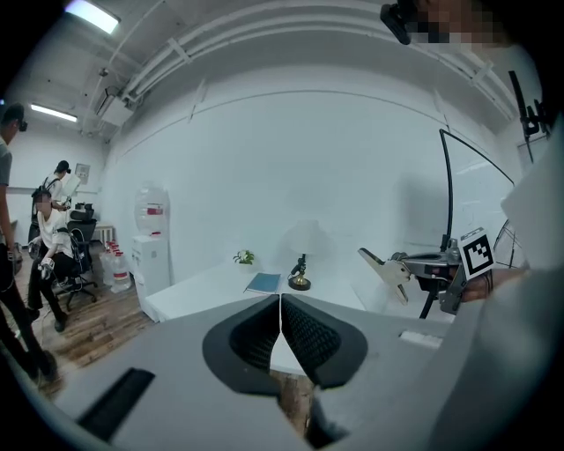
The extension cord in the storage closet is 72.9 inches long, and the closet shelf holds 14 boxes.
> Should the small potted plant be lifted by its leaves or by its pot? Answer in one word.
Pot
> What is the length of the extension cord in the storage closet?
The extension cord is 72.9 inches long.
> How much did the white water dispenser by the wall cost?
I can't tell the water dispenser's price from a photo.
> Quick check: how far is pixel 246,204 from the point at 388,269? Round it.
86cm
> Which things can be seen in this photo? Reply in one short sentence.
There are a water dispenser, a small plant, a flat blue item, a small dark figure on a round base, a white table, a chair, some people and a gripper.
